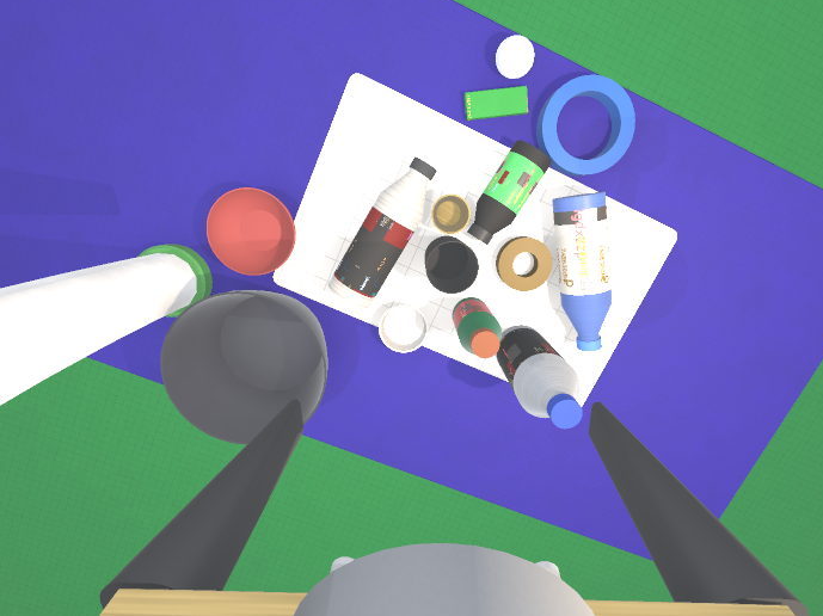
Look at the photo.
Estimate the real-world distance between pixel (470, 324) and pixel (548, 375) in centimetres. 9.9
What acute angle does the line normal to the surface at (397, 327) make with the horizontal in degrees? 90
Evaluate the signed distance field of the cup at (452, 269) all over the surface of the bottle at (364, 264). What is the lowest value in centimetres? 2.5
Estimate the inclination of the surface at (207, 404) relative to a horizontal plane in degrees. 78
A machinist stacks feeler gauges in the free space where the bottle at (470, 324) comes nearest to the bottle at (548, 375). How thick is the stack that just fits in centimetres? 2.4
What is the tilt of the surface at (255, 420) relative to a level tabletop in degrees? 78
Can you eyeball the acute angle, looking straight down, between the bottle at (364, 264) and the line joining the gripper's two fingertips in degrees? 58
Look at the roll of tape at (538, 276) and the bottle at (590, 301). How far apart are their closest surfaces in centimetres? 0.6
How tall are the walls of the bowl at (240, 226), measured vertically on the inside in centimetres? 3.2
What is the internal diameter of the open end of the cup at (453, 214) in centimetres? 4.2
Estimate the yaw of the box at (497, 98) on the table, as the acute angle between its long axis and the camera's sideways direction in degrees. 7
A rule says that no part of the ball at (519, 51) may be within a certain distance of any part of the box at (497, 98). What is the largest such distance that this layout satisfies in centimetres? 0.9
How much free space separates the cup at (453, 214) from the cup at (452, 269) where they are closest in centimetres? 0.4
